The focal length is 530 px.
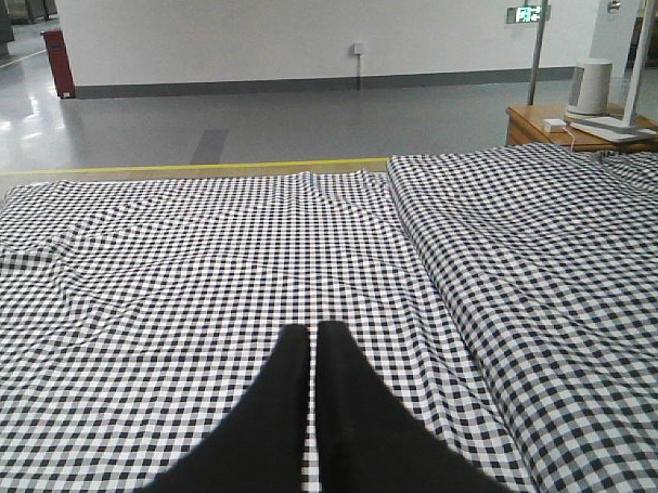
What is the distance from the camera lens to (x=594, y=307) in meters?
0.78

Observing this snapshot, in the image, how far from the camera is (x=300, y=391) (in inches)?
3.48

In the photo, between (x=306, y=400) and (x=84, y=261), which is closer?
(x=306, y=400)

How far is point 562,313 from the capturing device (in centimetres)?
77.1

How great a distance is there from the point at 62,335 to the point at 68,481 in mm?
300

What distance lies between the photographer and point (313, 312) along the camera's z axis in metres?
0.91

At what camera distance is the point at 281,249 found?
1.11 metres

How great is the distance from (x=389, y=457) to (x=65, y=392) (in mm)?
797

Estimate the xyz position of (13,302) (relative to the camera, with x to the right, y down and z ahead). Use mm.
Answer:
(-560, 100, 949)

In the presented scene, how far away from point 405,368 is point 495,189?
0.56 meters

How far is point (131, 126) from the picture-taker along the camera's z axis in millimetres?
3795

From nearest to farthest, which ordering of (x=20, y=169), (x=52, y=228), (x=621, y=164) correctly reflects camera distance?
(x=52, y=228), (x=621, y=164), (x=20, y=169)

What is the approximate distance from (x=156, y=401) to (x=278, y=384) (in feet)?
2.32

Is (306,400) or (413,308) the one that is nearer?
(306,400)

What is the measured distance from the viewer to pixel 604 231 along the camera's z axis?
3.168 ft

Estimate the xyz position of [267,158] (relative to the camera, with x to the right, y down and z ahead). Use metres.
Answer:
(-0.364, -0.517, 3.129)

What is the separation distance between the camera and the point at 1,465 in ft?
2.12

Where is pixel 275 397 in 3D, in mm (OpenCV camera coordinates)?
(-8, 24, 86)

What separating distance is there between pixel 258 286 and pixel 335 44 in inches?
155.09

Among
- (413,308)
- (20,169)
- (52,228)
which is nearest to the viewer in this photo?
(413,308)

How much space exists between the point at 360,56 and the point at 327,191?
3.51 meters

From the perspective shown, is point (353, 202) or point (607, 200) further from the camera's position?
point (353, 202)

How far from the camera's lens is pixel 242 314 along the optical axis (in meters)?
0.91
